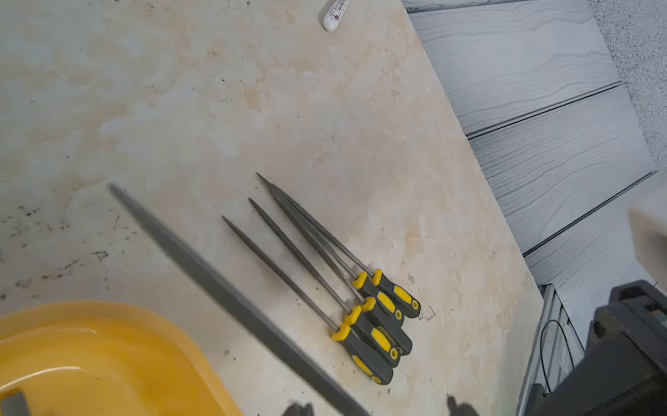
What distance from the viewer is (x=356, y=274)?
323 millimetres

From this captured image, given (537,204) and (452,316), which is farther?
(537,204)

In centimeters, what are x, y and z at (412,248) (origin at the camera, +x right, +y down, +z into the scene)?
(9.0, 4.3, 39.1)

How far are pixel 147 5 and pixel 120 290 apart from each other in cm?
18.8

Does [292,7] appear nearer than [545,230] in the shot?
Yes

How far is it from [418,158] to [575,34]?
13.05 inches

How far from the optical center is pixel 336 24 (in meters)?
0.406

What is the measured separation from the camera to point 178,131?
0.826 feet

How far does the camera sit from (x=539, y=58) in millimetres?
529

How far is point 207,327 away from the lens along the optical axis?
8.77 inches

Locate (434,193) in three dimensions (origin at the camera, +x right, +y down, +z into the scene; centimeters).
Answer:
(13.4, -1.8, 45.6)

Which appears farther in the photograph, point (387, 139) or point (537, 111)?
point (537, 111)

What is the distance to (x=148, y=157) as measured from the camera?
233 mm

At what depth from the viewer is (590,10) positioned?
0.511 m

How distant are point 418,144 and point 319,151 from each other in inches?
7.20

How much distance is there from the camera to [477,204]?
53.5 centimetres

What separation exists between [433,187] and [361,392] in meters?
0.260
